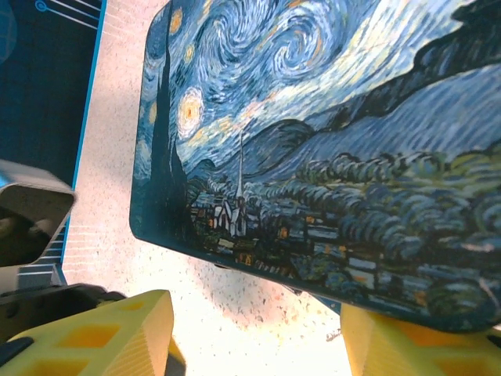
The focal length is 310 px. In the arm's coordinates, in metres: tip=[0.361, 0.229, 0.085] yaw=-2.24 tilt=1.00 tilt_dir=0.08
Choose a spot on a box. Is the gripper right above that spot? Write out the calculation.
Box: pixel (329, 133)
Spot straight below the gripper: (256, 304)
Gap right in the image ≈ 0.030 m
Gap up in the image ≈ 0.046 m
Image right, in the arm's axes = (cos(yaw), sin(yaw)) = (cos(-2.24), sin(-2.24)) = (-0.620, -0.784)
Image up, in the arm's axes = (-sin(yaw), cos(yaw)) = (0.784, -0.620)
Move = gap right × image right + gap up × image up = 0.030 × (-0.620, -0.784) + 0.046 × (0.784, -0.620) = (0.017, -0.052) m
Goal = tip + move = (0.361, 0.229) + (0.017, -0.052) = (0.378, 0.177) m
Distance to move = √(0.017² + (-0.052)²) = 0.055 m
Lined up (within 0.02 m)? 0.055 ≥ 0.02, so no
